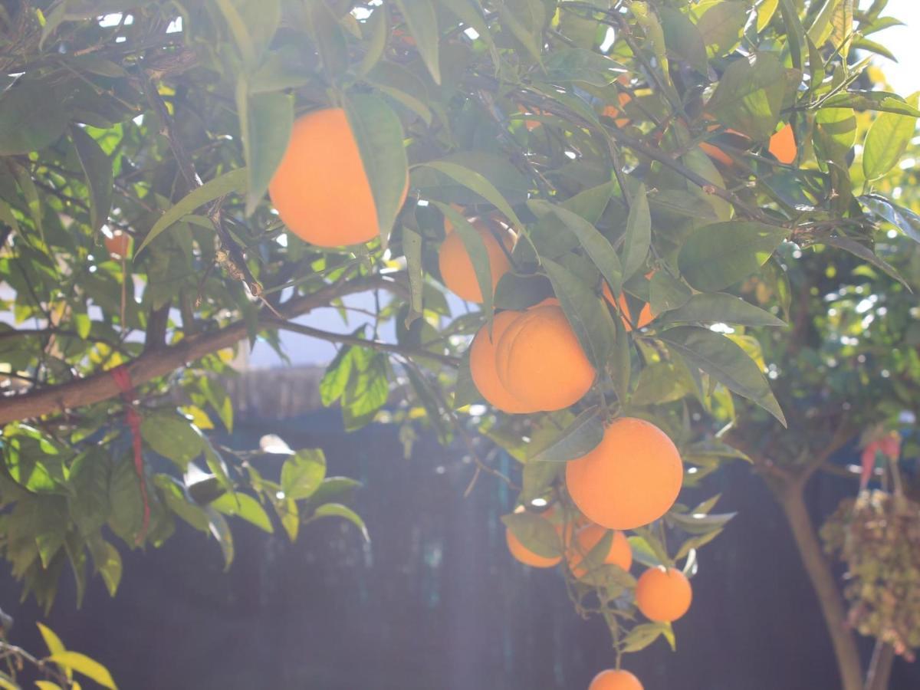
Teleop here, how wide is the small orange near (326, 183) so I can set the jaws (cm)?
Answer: 7.3 centimeters or so.
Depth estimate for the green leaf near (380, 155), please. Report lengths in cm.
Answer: Somewhere near 62.6 centimeters.
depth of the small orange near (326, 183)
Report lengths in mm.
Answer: Close to 676 millimeters.
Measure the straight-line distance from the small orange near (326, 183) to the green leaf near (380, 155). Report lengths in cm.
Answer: I'd say 5.9 centimeters.
